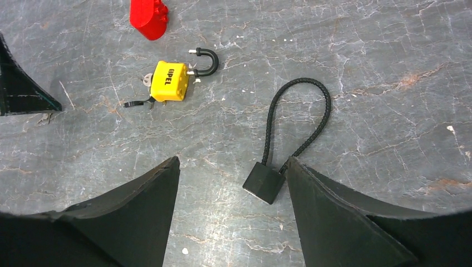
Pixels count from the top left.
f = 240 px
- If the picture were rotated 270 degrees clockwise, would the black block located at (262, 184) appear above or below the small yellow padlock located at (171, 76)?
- Above
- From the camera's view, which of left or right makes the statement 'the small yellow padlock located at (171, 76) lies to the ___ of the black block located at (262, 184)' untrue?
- Right
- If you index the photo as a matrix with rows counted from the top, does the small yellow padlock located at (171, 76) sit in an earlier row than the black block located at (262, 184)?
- Yes
